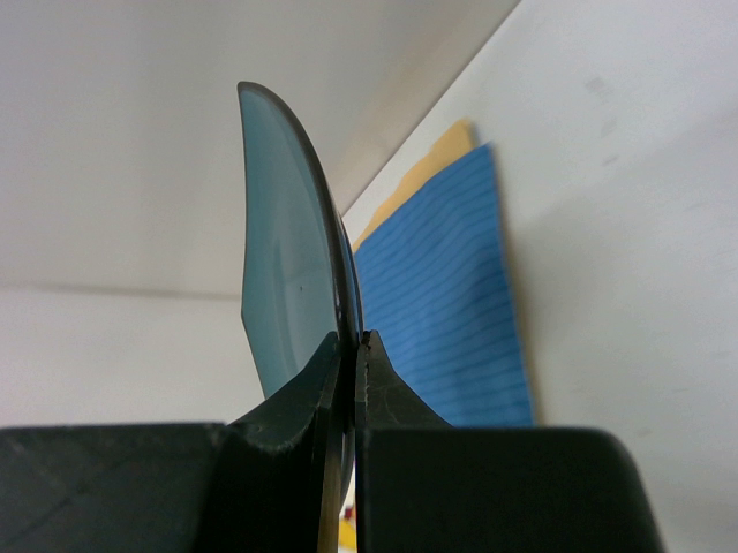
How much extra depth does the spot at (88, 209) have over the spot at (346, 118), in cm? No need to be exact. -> I'd say 18 cm.
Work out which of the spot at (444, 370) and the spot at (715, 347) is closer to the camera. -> the spot at (715, 347)
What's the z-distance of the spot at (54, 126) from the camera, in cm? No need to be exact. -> 50 cm.
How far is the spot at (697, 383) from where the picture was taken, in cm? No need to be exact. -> It's roughly 22 cm from the lens.
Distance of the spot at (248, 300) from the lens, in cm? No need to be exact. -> Maybe 28 cm.
